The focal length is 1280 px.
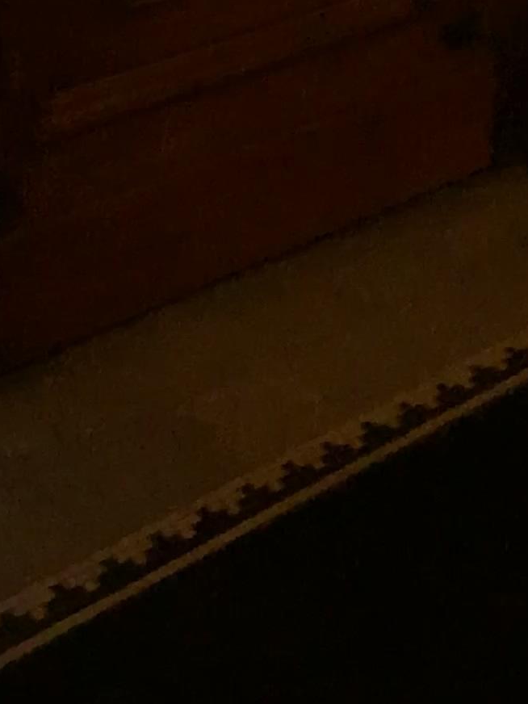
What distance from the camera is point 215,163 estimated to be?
224cm

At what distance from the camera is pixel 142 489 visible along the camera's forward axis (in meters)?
2.00

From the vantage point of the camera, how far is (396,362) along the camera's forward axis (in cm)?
222

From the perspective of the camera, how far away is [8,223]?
6.76 feet

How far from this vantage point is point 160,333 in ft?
7.50

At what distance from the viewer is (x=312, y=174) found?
2384 mm

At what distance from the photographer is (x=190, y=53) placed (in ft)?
6.84
